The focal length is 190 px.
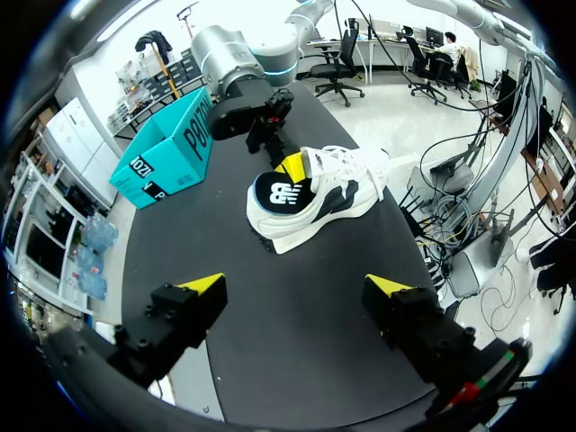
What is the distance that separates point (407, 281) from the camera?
24.8cm

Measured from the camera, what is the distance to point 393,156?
54.60 inches

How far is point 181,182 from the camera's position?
441 millimetres

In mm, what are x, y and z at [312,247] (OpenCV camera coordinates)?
(35, 59, 314)

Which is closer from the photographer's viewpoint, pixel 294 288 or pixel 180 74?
pixel 294 288

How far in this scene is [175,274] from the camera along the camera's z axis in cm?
32.9

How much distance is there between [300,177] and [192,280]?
0.919 feet

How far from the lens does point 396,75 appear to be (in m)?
2.486

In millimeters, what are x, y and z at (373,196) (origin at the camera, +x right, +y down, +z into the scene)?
(140, -26, 308)

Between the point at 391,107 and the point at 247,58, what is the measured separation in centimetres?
227.8

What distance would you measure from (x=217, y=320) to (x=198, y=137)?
0.472 meters

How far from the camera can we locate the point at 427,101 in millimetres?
1843

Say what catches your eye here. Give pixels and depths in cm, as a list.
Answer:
- insole (278, 193): 26.0 cm

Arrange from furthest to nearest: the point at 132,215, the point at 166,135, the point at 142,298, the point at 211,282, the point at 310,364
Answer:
the point at 132,215
the point at 166,135
the point at 142,298
the point at 310,364
the point at 211,282

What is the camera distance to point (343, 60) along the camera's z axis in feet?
5.270

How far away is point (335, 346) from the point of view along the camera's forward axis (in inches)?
8.67

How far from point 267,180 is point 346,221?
0.522ft

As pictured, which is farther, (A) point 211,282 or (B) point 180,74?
(B) point 180,74
